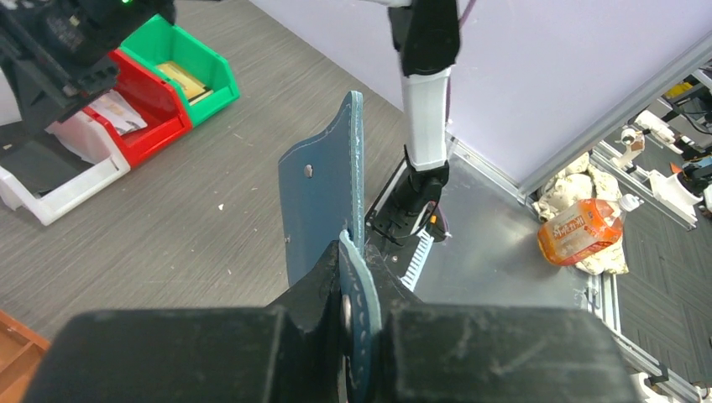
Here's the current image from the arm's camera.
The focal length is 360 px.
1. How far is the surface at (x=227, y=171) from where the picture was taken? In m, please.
0.592 meters.
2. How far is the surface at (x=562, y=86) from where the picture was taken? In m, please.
0.743 meters.
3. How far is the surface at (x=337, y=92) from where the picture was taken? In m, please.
0.839 meters.
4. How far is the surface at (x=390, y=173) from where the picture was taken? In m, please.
0.755 meters.
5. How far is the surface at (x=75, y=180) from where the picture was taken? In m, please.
0.437 meters.
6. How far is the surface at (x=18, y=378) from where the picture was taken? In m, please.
0.350 meters.
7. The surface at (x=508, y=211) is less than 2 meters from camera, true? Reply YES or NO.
YES.
